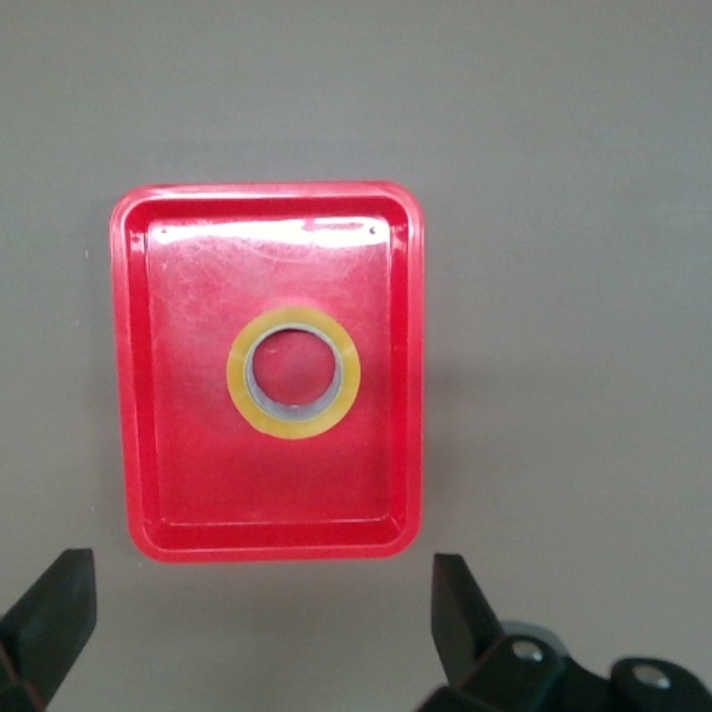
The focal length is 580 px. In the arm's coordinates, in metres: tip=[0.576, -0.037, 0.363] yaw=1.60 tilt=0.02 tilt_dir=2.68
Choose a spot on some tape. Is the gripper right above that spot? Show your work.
Tape: at (278, 419)
Spot straight below the gripper: (287, 384)
Error right in the image ≈ -0.008 m
Error up in the image ≈ -0.022 m
Image right, in the arm's axes = (cos(yaw), sin(yaw)) = (cos(1.60), sin(1.60)) = (-0.029, 1.000)
Image up, in the arm's axes = (-sin(yaw), cos(yaw)) = (-1.000, -0.029)
Move = error right * image right + error up * image up = -0.008 * (-0.029, 1.000) + (-0.022) * (-1.000, -0.029) = (0.022, -0.007) m
New position = tip + move = (0.576, -0.037) + (0.022, -0.007) = (0.598, -0.044) m
Distance to move = sqrt(0.022^2 + (-0.007)^2) = 0.023 m
Lined up (within 0.02 m)? 0.023 >= 0.02, so no
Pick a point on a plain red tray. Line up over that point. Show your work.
Plain red tray: at (208, 258)
Spot straight below the gripper: (287, 384)
Error right in the image ≈ -0.069 m
Error up in the image ≈ 0.115 m
Image right, in the arm's axes = (cos(yaw), sin(yaw)) = (cos(1.60), sin(1.60)) = (-0.029, 1.000)
Image up, in the arm's axes = (-sin(yaw), cos(yaw)) = (-1.000, -0.029)
Move = error right * image right + error up * image up = -0.069 * (-0.029, 1.000) + 0.115 * (-1.000, -0.029) = (-0.113, -0.072) m
New position = tip + move = (0.576, -0.037) + (-0.113, -0.072) = (0.463, -0.109) m
Distance to move = sqrt((-0.113)^2 + (-0.072)^2) = 0.134 m
Lined up before the move (within 0.02 m)? 0.134 >= 0.02, so no
